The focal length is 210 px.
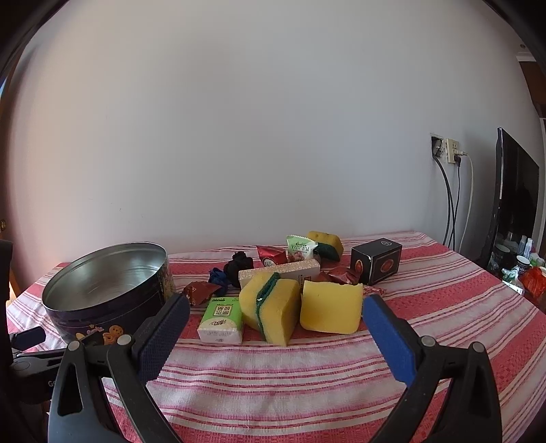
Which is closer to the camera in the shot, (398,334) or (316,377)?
(398,334)

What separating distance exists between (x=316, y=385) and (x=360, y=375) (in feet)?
0.148

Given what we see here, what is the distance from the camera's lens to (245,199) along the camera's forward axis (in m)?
0.471

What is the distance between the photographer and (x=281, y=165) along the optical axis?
45.8 centimetres

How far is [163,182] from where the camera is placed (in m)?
0.430

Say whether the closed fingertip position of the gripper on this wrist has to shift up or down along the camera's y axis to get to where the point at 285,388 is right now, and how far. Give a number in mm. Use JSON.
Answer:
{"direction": "down", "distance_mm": 109}

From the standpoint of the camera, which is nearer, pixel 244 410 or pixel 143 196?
pixel 244 410

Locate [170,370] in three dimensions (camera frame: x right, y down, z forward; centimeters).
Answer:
(-11.4, 14.9, 17.2)

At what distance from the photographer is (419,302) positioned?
0.819 ft

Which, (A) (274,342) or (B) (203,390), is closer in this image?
(B) (203,390)

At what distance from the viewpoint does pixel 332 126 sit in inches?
17.39

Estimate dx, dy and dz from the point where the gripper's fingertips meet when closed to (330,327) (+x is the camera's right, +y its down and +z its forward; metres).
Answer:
(0.059, 0.066, 0.081)

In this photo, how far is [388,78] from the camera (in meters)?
0.408

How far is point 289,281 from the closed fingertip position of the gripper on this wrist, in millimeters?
120

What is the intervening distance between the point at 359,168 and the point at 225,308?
0.447m

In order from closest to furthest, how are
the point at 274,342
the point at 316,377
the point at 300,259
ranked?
the point at 316,377
the point at 274,342
the point at 300,259

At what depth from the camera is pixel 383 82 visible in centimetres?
41.2

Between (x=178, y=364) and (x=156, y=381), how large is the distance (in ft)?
0.118

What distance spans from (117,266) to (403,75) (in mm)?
933

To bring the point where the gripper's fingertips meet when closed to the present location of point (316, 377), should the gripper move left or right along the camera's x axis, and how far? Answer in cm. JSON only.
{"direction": "right", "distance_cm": 3.9}

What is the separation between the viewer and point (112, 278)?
0.353 m

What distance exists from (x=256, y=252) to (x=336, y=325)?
0.951ft

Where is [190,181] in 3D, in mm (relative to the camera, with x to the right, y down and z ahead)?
(-194, -121, 440)

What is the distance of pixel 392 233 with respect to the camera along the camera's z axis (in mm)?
540

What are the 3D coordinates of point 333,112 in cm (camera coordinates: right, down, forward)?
(14.0, -29.6, 43.1)

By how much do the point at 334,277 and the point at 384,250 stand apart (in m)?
0.099

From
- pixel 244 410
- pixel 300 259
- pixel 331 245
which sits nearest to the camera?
pixel 244 410
